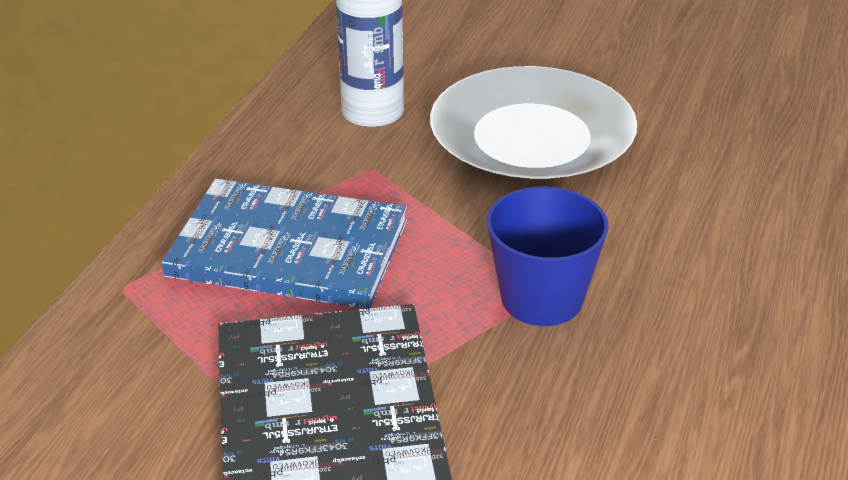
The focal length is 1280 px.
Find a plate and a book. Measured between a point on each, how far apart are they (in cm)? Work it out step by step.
Plate: at (533, 122), depth ≈ 120.4 cm
Book: at (288, 243), depth ≈ 104.3 cm
Offset across the image ≈ 24.2 cm
Depth offset = 120.4 - 104.3 = 16.1 cm
Distance = sqrt(offset across the image^2 + depth offset^2) = sqrt(24.2^2 + 16.1^2) = 29.1 cm
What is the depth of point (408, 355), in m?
0.936
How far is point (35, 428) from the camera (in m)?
0.903
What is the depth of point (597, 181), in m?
1.136
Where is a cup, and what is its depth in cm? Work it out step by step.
Location: (546, 235)
Opposite edges: (515, 318), (559, 188)
Apparent span = sqrt((559 - 515)^2 + (318 - 188)^2) = 137 px
Real span ≈ 10.7 cm
Depth = focal length * real span / apparent span = 1280 * 10.7 / 137 = 100.0 cm
